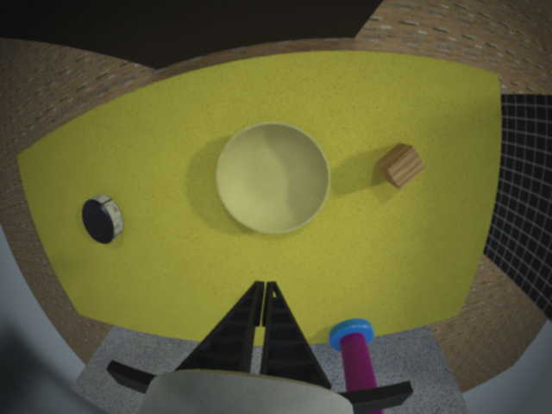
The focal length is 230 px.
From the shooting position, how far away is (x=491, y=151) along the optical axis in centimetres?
25.5

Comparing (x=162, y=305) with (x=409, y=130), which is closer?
(x=409, y=130)

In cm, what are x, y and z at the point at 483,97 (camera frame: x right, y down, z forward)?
(32.5, -17.2, 22.7)

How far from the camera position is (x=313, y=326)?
1.290 ft

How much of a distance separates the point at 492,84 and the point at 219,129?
44.1 centimetres

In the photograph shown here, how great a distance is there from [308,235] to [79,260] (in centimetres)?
51.9

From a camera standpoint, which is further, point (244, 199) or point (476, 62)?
point (476, 62)

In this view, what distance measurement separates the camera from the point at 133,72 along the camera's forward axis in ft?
3.372

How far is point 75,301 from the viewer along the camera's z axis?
46.2cm

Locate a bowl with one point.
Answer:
(273,177)

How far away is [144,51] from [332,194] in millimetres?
1024

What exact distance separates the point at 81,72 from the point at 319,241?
187.4cm

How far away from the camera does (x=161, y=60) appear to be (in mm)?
910

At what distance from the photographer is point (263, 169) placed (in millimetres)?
294

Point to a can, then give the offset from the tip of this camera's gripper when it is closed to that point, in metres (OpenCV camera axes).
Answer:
(102, 219), offset (-0.281, -0.023, 0.179)

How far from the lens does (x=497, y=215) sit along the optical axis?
19.41 inches

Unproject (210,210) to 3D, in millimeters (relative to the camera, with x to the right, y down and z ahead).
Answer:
(-94, 4, 323)

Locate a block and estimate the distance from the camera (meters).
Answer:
[400,165], 0.241 meters

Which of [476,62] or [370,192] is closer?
[370,192]

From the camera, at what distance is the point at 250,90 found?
0.263 metres
